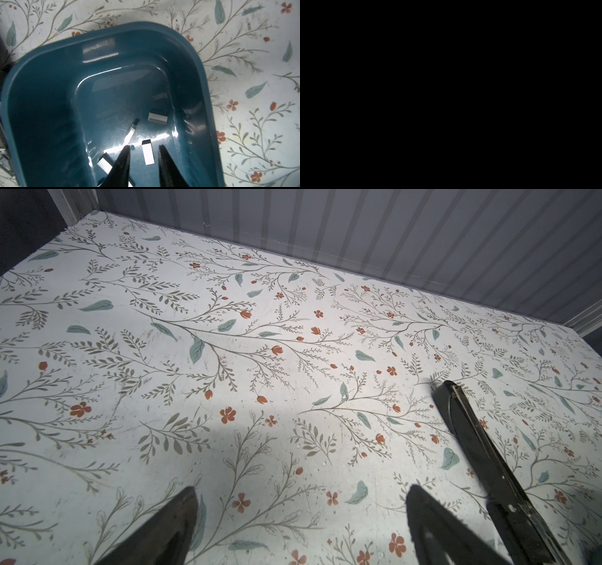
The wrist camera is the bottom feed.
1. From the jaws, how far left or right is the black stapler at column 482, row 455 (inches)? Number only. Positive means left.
-8.4
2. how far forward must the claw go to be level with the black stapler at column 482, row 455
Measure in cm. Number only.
11.7
